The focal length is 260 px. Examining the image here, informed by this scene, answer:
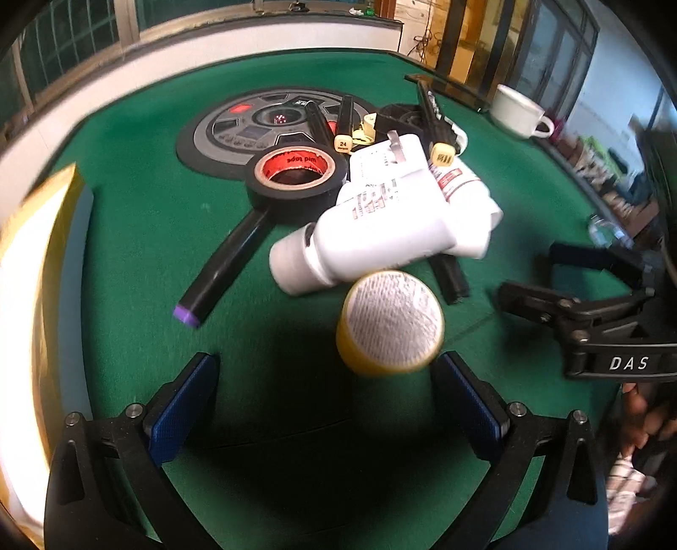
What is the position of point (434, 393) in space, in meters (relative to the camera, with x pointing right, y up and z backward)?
(0.058, -0.062, -0.122)

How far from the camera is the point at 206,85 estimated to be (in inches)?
13.28

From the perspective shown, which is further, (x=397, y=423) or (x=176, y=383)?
(x=397, y=423)

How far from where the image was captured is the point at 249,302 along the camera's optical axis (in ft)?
0.47

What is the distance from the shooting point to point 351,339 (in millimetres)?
103

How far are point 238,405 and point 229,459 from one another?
0.098 feet

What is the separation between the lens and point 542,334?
0.14m

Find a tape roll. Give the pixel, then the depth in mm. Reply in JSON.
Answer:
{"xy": [297, 178], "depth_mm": 169}

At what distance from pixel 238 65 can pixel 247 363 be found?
600 mm

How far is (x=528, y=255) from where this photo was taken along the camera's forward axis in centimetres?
17.2

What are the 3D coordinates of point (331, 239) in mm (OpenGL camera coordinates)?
(2, 17, -119)

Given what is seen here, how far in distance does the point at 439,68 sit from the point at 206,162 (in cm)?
168.0

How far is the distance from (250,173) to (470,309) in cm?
16.3

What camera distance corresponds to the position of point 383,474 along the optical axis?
0.328 feet

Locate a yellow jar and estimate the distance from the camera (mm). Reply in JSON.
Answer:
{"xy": [392, 323], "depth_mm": 105}

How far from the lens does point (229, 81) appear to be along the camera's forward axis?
343mm

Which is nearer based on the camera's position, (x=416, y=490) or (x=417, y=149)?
(x=416, y=490)

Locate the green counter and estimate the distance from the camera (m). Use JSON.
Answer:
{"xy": [139, 236], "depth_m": 0.163}

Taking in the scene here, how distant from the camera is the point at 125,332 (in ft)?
0.41
